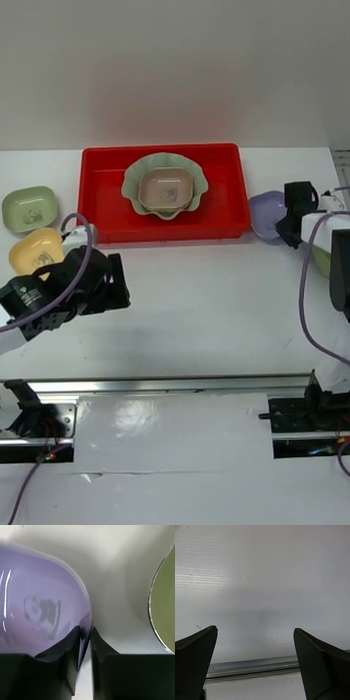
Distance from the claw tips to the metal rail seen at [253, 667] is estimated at 0.215 metres.
